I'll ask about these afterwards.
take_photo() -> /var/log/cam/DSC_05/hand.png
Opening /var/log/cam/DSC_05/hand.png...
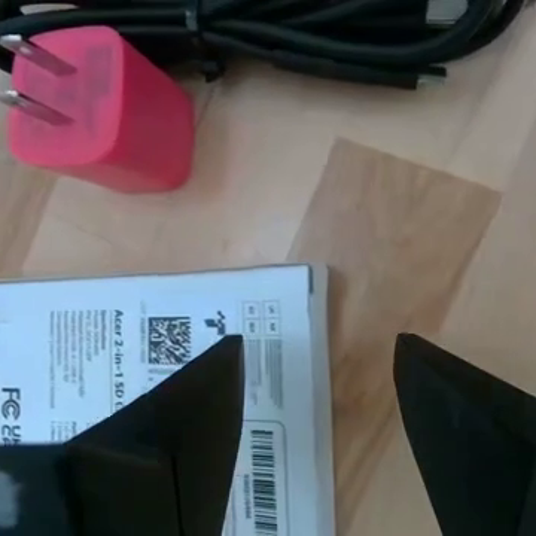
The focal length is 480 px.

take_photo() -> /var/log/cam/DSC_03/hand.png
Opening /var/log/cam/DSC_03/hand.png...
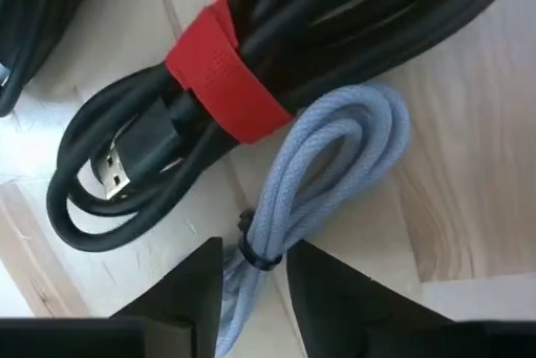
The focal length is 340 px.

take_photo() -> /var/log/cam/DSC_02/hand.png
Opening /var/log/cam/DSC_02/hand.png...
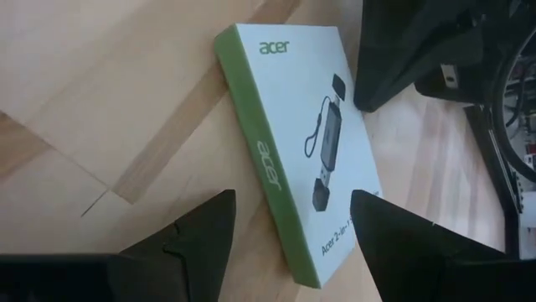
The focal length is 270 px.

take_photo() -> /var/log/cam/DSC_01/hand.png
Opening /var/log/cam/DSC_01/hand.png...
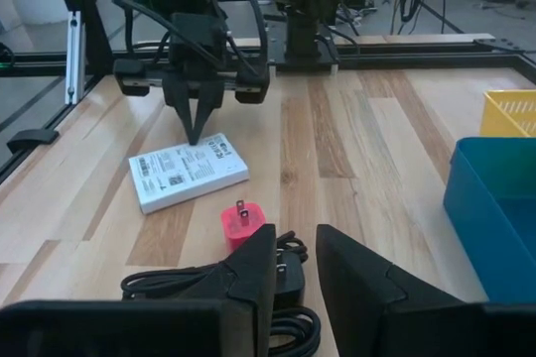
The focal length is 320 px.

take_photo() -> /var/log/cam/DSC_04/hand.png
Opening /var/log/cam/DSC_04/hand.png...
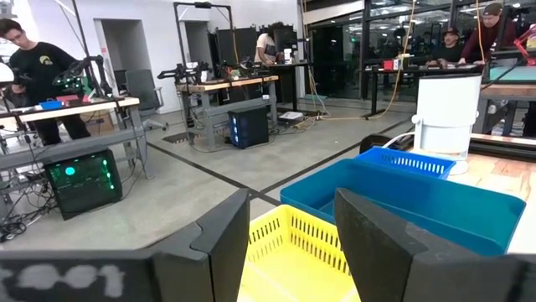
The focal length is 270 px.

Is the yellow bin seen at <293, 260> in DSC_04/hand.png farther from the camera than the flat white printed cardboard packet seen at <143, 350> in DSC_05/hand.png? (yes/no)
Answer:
yes
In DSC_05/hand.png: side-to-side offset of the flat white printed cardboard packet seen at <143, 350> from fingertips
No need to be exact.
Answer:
left by 47 millimeters
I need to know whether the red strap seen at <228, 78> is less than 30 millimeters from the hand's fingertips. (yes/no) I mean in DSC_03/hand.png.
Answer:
no
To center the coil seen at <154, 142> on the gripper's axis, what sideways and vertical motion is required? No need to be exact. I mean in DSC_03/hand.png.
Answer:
left by 29 millimeters / up by 35 millimeters
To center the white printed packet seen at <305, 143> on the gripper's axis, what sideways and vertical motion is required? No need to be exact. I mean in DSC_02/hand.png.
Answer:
right by 5 millimeters / up by 19 millimeters
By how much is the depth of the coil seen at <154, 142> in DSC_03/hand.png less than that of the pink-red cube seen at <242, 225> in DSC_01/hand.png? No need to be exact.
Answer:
165 millimeters
